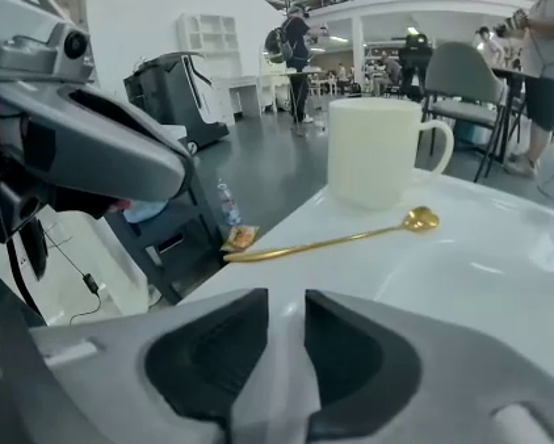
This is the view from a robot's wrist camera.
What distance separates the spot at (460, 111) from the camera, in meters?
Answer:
0.749 m
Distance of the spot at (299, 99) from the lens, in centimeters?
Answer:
202.5 cm
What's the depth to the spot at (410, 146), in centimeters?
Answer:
12.8 cm
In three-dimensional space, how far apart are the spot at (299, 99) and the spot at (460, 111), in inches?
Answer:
67.9 in
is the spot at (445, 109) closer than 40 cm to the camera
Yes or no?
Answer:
no
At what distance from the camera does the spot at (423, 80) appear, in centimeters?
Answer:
175.2 cm
